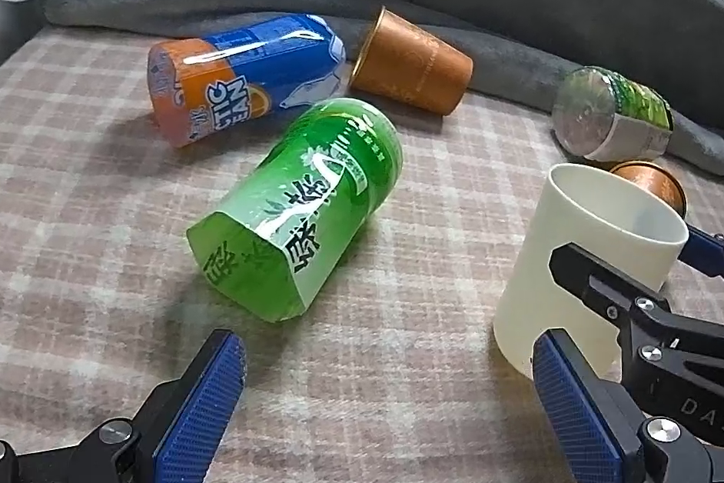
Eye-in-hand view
(1) If this photo were flipped top to bottom, which half would the white paper cup appear in, left or right?
Solution: right
(2) The white paper cup gets reached by a sideways scan starting at the image centre if the scan goes which way, left or right?
Solution: right
